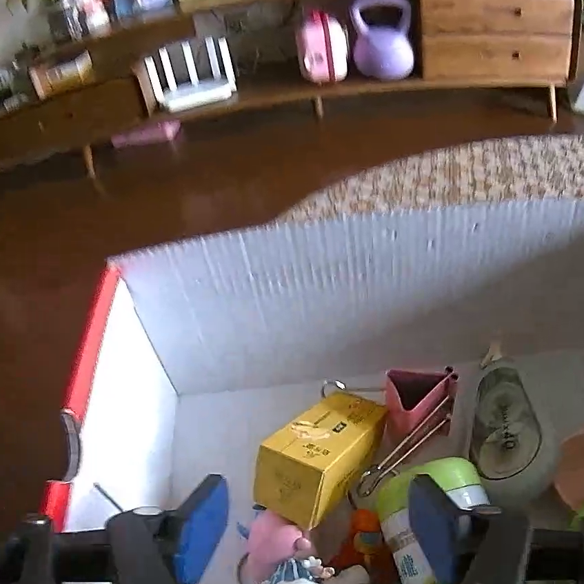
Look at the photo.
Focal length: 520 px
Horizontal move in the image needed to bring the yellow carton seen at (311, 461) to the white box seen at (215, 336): left.
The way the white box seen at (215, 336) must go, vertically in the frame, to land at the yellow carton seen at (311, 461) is down.
